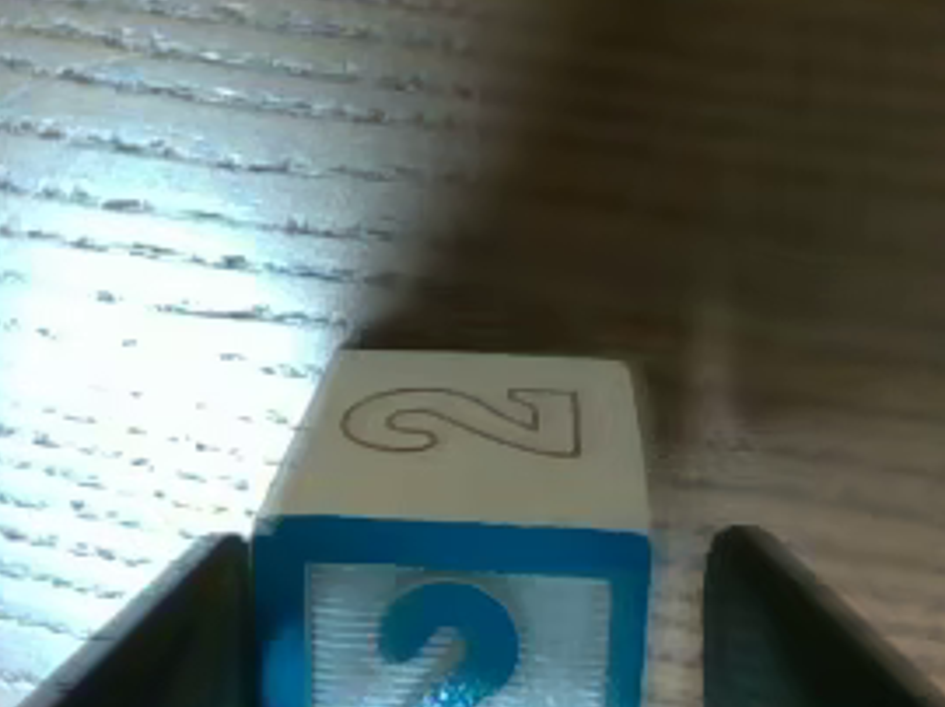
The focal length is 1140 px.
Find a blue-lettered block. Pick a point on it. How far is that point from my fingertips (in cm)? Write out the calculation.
Where the fingertips would meet: at (466, 619), depth ≈ 9.5 cm
Blue-lettered block: at (453, 533), depth ≈ 8.1 cm
Ahead = object depth − fingertip depth = 8.1 − 9.5 = -1.4 cm
Right of the fingertips ≈ -0.1 cm
Down from the fingertips ≈ -1.1 cm
Distance = √(ahead² + right² + down²) = √((-1.4)² + (-0.1)² + (-1.1)²) = 1.8 cm
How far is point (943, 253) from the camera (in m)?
0.104
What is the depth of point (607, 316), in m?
0.108
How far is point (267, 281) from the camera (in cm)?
11.0
